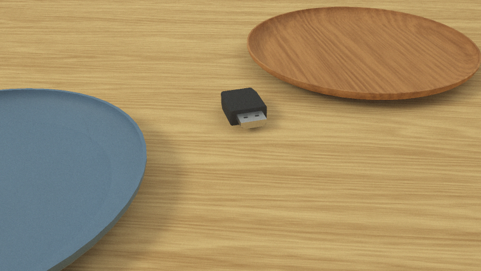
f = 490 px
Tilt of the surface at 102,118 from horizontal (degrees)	34
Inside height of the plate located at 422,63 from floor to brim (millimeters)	9
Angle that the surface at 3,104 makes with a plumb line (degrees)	54
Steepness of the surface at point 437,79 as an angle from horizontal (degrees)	0
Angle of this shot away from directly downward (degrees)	58
